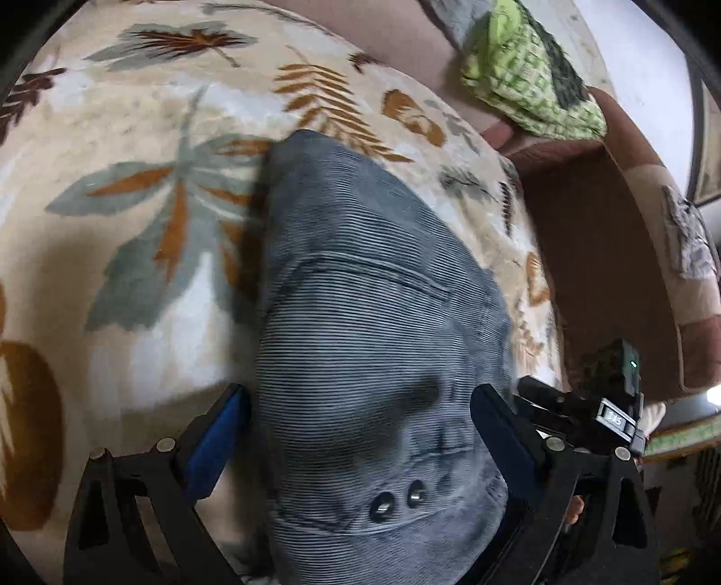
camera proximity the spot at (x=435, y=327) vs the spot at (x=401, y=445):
The spot at (x=401, y=445)
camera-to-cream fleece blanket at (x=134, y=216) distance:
9.2cm
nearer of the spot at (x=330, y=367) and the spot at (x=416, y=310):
The spot at (x=330, y=367)
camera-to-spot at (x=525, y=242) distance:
48.2cm
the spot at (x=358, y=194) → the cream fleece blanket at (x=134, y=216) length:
10.6cm
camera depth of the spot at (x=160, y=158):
10.2cm
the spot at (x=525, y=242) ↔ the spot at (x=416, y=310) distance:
49.7cm
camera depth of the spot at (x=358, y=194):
11.4cm
